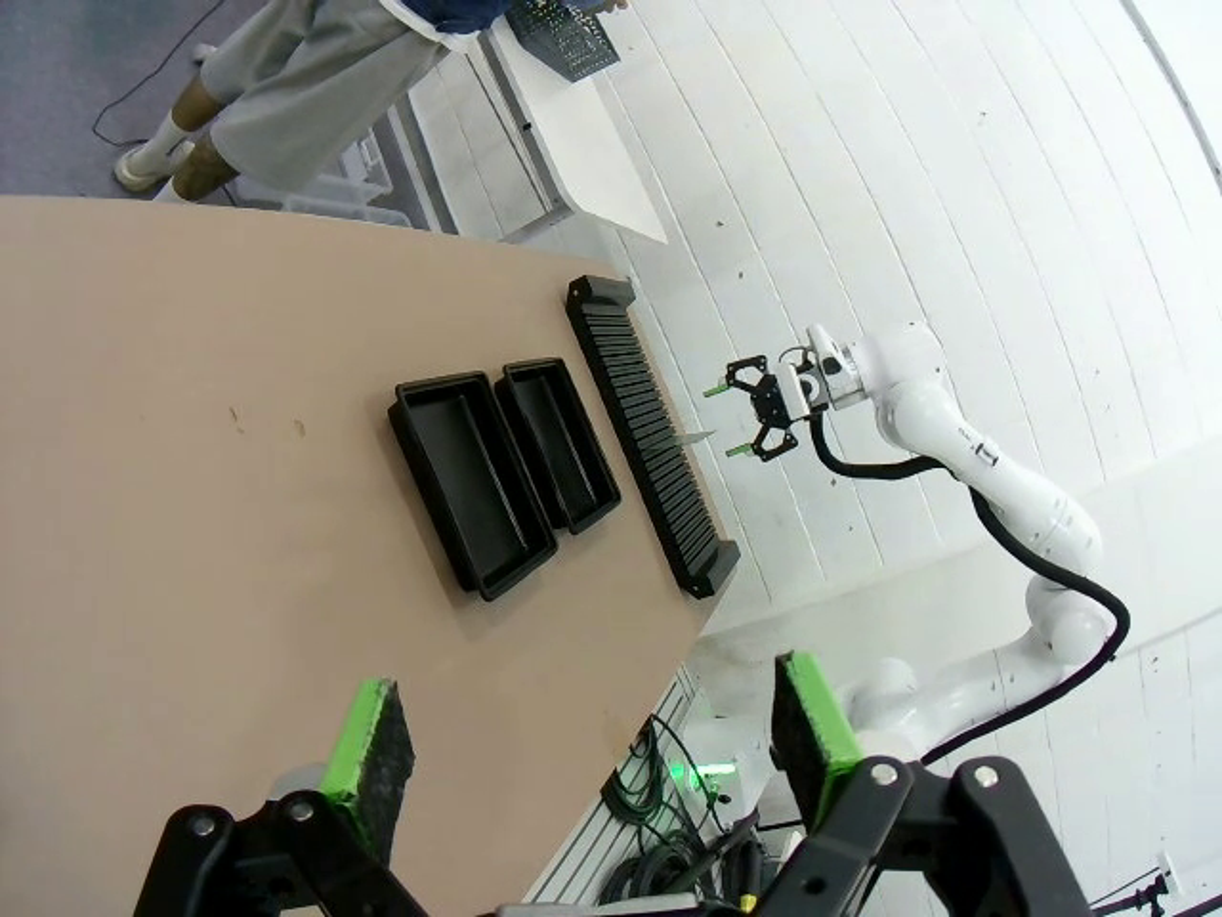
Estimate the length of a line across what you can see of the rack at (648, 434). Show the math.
True size ≈ 48.9 cm
Opposite edges: (589, 275), (717, 592)
Apparent size = √((717 − 589)² + (592 − 275)²) = 342 px
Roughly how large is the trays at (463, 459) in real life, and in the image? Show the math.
True size ≈ 19.2 cm
Opposite edges: (430, 379), (516, 583)
Apparent size = √((516 − 430)² + (583 − 379)²) = 221 px
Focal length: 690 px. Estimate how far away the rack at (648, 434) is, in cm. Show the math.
Distance = focal length × true size / apparent size = 690 × 48.9 / 342 = 98.7 cm
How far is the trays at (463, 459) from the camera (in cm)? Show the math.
Distance = focal length × true size / apparent size = 690 × 19.2 / 221 = 59.9 cm
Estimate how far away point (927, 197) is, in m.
1.815
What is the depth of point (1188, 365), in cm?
155.0
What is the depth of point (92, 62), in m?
1.203
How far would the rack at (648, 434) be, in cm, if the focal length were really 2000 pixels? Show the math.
Distance = focal length × true size / apparent size = 2000 × 48.9 / 342 = 286.0 cm
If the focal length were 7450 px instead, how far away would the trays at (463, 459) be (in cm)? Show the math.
Distance = focal length × true size / apparent size = 7450 × 19.2 / 221 = 647.2 cm
